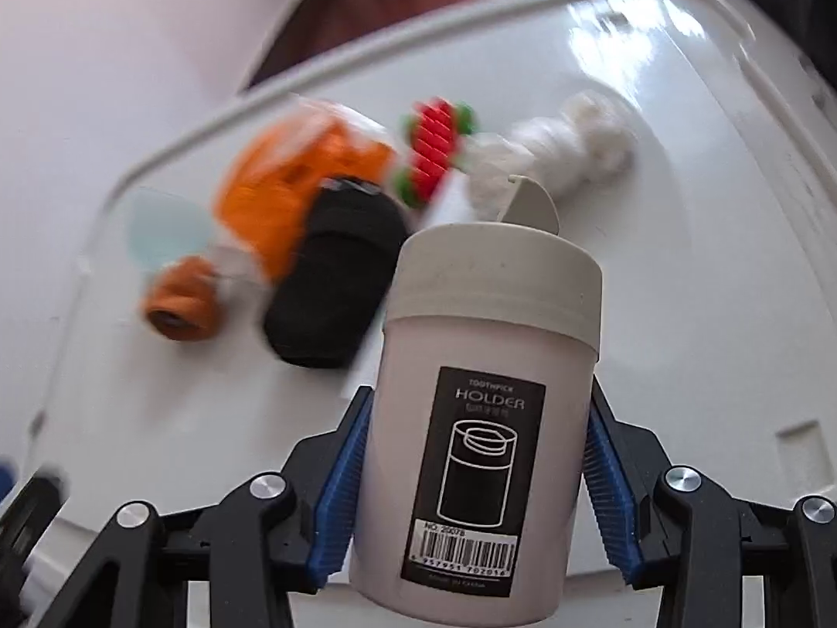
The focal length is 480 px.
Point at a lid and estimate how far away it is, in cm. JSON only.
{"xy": [508, 273], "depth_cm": 9.3}
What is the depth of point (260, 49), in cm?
119.2
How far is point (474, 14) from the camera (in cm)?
33.7
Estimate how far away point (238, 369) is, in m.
0.23
